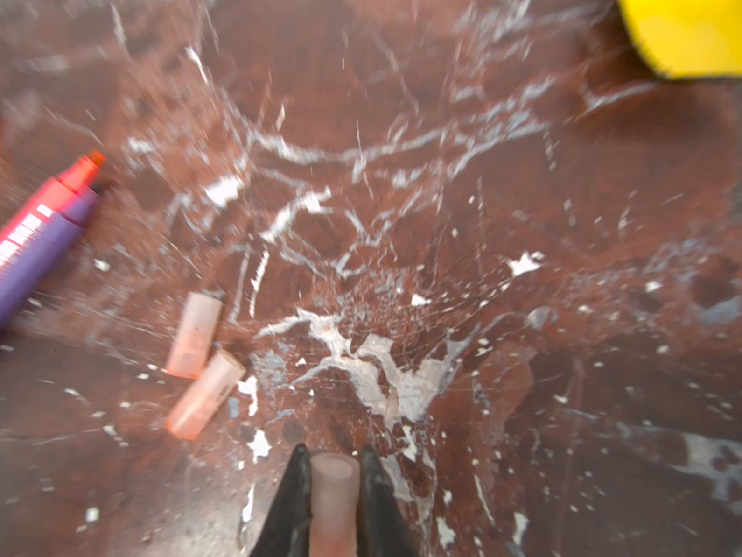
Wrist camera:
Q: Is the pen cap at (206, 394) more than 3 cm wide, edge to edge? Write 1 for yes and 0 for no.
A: 0
